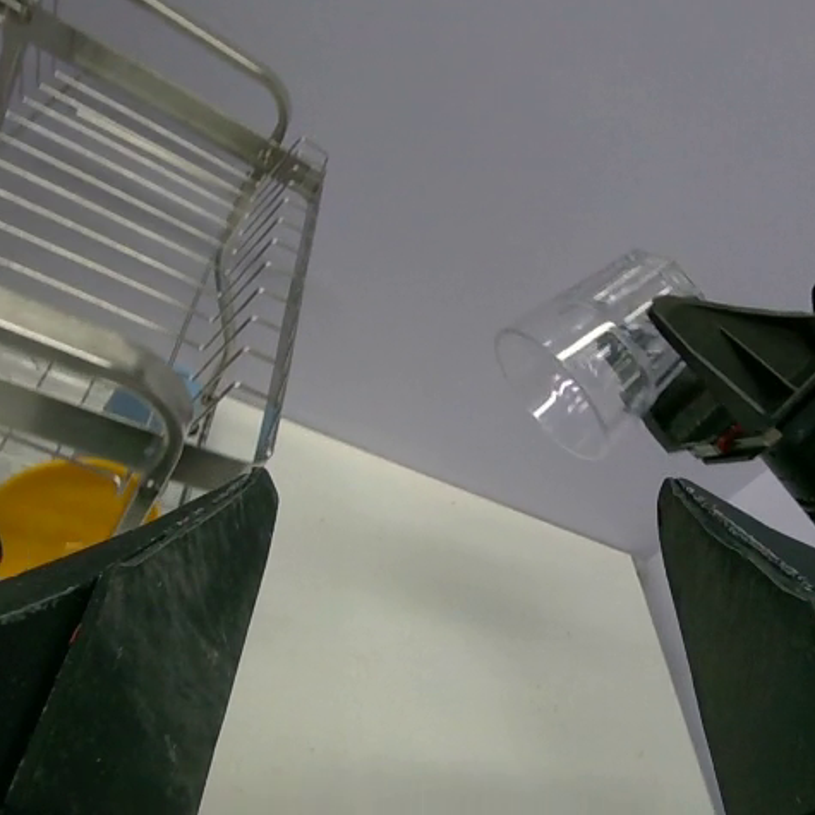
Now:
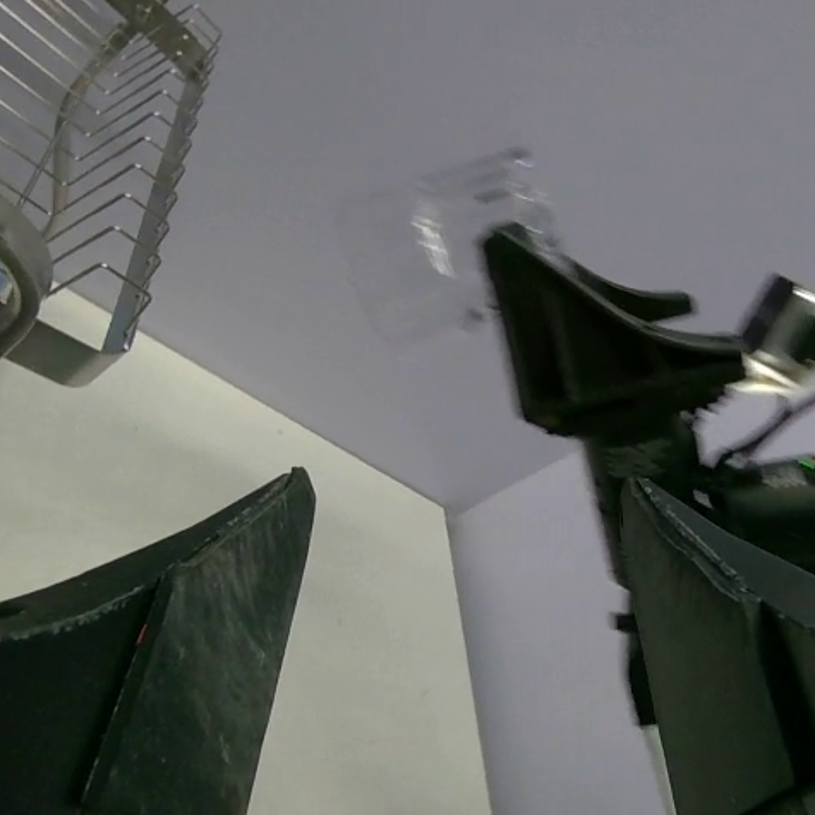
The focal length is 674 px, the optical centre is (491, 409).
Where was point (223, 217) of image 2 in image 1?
[364, 314]
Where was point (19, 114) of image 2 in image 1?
[189, 270]
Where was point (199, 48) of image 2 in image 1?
[314, 175]
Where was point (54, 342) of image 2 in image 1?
[208, 461]
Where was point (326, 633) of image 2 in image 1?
[528, 698]
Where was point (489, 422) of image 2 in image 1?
[658, 458]
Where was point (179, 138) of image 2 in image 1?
[303, 259]
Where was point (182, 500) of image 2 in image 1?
[372, 582]
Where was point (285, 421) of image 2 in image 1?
[457, 492]
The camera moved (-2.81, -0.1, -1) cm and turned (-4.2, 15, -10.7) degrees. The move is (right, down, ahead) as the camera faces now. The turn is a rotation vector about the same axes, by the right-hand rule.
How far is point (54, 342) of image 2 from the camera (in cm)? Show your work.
Match in image 1: (208, 461)
Lens distortion: small
With the camera's turn undone = (208, 461) rotated by (4.2, -15, 10.7) degrees = (-31, 335)
Parallax in x = -31 - 54 = -85 px
Pixels from centre = -31 - 491 = -522 px
Depth = (focal length × move right - pixels from centre × move ahead) / parallax = (674 × (-2.81) - (-522) × (-1)) / (-85) = (-1893.94 - 522) / (-85) = -2415.94 / (-85) = 28.4 cm
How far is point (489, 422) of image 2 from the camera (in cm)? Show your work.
Match in image 1: (658, 458)
Lens distortion: small
With the camera's turn undone = (658, 458) rotated by (4.2, -15, 10.7) degrees = (472, 421)
Parallax in x = 472 - 489 = -17 px
Pixels from centre = 472 - 491 = -19 px
Depth = (focal length × move right - pixels from centre × move ahead) / parallax = (674 × (-2.81) - (-19) × (-1)) / (-17) = (-1893.94 - 19) / (-17) = -1912.94 / (-17) = 112.5 cm
